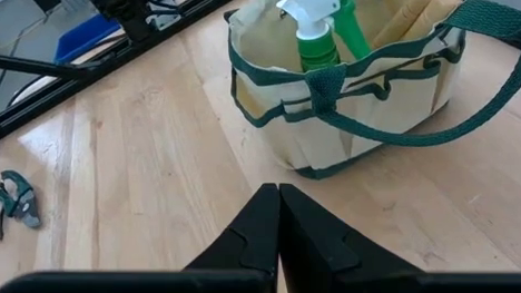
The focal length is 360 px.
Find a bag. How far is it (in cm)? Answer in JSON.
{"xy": [341, 118], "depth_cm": 24.3}
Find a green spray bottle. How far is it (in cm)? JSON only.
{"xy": [321, 3], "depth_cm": 26.8}
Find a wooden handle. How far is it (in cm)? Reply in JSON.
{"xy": [408, 15], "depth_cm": 27.4}
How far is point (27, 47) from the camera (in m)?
3.832
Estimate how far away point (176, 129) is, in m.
0.501
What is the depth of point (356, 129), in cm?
24.2
